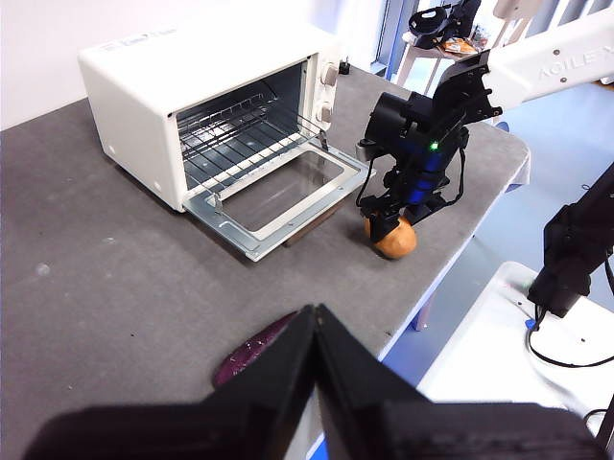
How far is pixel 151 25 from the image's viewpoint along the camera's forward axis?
0.908 m

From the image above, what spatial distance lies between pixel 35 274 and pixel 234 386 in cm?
61.9

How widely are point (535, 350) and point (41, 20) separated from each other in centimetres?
93.2

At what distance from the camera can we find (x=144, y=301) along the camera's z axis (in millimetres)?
577

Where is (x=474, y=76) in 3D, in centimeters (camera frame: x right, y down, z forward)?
(17.0, -16.4, 46.4)

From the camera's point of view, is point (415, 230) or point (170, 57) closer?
point (170, 57)

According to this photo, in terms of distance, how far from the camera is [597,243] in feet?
1.720

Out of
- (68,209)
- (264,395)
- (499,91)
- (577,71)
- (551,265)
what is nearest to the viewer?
(264,395)

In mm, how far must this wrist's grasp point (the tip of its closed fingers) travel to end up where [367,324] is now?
480

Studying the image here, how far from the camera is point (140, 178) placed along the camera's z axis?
68.6 centimetres

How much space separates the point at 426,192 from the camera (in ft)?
1.917

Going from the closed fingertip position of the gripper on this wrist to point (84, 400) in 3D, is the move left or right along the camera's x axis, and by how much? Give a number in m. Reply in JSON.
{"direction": "left", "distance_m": 0.255}

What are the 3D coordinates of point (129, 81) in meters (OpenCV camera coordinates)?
(-0.238, -0.192, 0.564)

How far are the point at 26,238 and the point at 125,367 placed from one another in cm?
26.9

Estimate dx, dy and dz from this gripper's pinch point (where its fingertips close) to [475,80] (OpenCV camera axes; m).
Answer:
(0.171, -0.190, 0.344)

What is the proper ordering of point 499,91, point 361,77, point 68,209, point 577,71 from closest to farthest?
point 577,71 → point 499,91 → point 68,209 → point 361,77

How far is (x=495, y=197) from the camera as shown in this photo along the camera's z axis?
2.626 feet

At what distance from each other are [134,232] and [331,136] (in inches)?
16.60

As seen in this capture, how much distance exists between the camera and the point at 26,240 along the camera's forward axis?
62.6 centimetres

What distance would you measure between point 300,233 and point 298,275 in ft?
0.244

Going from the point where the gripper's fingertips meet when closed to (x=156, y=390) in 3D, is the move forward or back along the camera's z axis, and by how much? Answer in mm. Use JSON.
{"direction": "forward", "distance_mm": 377}

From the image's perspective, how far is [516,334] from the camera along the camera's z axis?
594 millimetres

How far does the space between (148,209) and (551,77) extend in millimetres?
573

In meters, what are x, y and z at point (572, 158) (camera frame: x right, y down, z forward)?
(1.412, -0.395, 2.398)

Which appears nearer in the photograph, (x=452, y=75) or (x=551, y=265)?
(x=452, y=75)

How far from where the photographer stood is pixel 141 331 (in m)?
0.548

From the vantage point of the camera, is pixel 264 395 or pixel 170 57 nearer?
pixel 264 395
